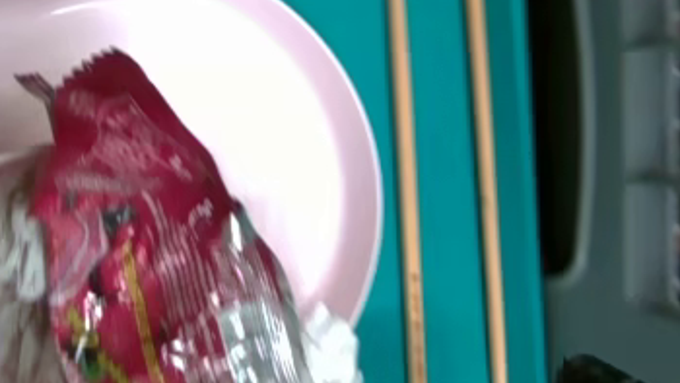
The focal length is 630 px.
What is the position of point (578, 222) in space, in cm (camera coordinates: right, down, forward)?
(10.1, 1.3, 29.0)

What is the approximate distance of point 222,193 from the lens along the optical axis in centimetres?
16.2

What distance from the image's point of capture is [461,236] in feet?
0.973

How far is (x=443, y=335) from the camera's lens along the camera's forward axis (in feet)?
0.984

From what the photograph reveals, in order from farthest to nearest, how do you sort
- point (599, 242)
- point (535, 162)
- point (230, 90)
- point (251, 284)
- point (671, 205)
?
point (535, 162) → point (599, 242) → point (671, 205) → point (230, 90) → point (251, 284)

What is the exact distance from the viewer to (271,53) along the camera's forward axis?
0.230 metres

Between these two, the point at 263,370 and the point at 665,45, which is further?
the point at 665,45

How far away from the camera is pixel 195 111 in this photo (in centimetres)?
23.0

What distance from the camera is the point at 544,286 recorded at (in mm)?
310

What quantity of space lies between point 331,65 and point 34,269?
125 millimetres

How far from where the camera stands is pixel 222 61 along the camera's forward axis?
0.227m

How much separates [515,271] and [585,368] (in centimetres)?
21.5

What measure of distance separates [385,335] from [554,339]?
83 millimetres

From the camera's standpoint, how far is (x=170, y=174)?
0.503 feet

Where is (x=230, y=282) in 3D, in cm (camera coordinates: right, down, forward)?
(-3.0, 2.5, 17.2)

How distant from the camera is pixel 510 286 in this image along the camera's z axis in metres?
0.306

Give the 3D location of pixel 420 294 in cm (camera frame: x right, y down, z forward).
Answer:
(3.4, 4.4, 28.3)

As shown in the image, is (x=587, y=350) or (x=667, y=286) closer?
(x=667, y=286)

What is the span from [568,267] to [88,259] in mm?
218

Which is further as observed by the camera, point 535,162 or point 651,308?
point 535,162

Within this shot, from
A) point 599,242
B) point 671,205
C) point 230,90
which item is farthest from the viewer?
point 599,242

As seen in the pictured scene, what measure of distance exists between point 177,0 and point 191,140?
82 millimetres

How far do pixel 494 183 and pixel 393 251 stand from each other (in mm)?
56
